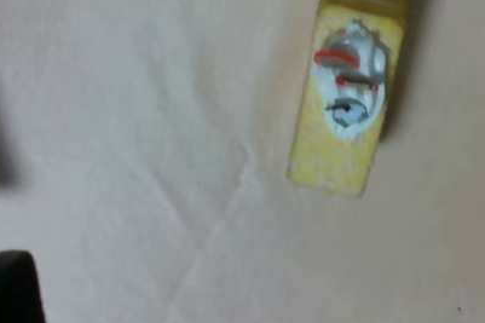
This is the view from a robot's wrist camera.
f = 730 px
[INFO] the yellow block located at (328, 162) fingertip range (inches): 4
